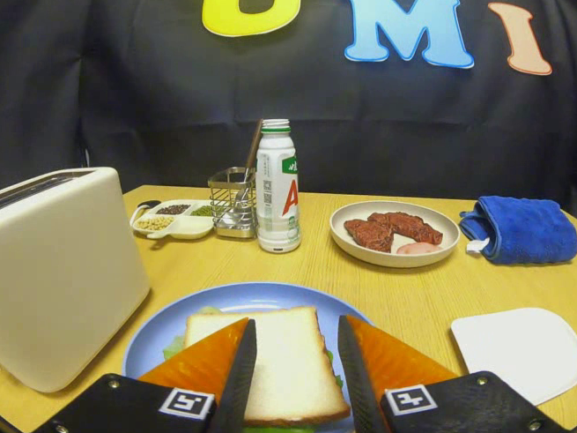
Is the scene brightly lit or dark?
Brightly lit
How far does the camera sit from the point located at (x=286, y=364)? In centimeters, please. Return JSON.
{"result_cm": 13.8}
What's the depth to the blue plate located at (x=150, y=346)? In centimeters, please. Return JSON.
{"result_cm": 21.8}
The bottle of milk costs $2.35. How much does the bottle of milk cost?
$2.35
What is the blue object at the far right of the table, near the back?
A folded blue cloth or towel
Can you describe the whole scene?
A gripper with orange pads reaches toward a sandwich on a blue plate, which sits on a light wooden table. Around it are a white appliance, a white bottle, a dish of meat, a blue cloth and some small containers. A dark cloth with colourful letters hangs behind the table.
